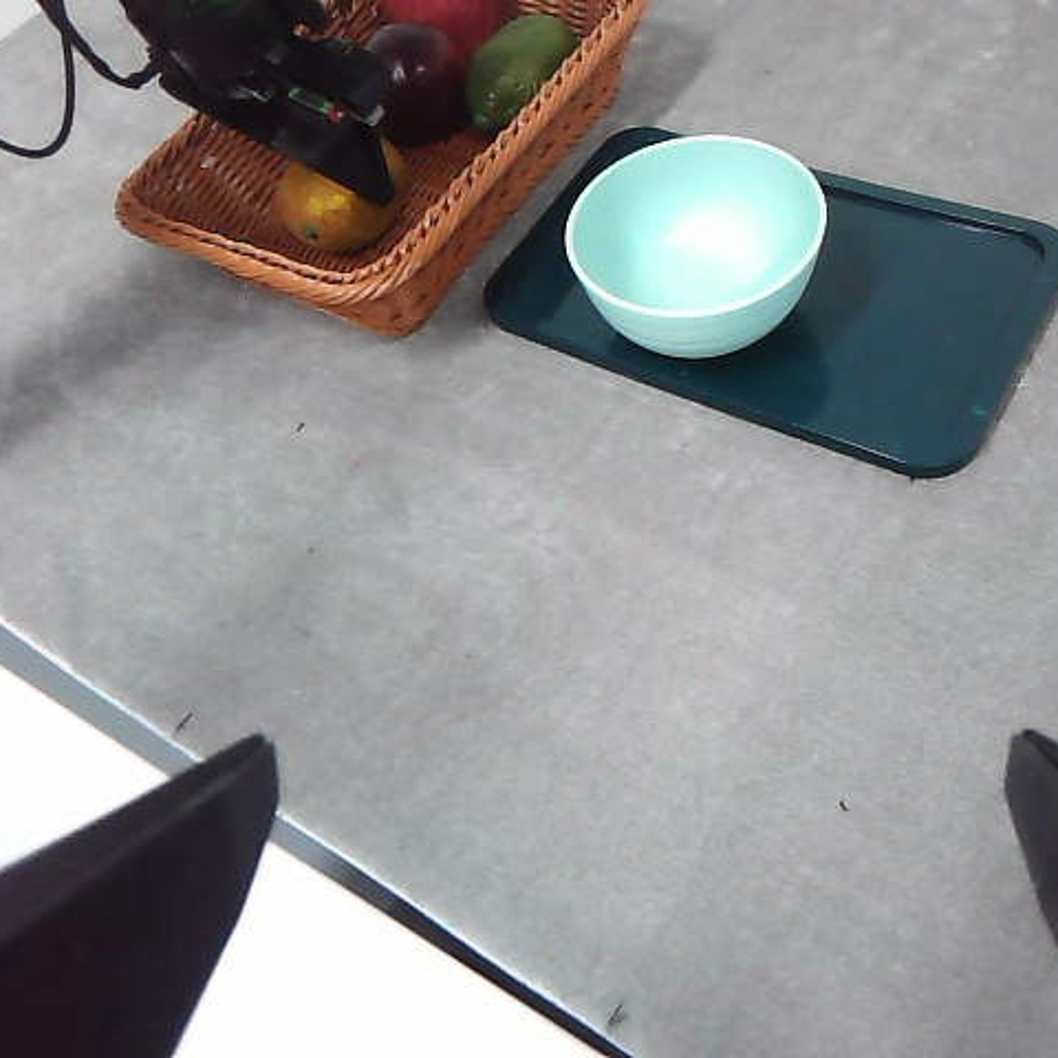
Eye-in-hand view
Prompt: What horizontal direction, left or right, takes the mint-green bowl located at <695, 236> to the dark tray located at <891, 369> in this picture?
Response: right

Prompt: Based on the photo, is the mint-green bowl located at <695, 236> narrow enough to grip with fingers that open to 0.2 m?
Response: yes

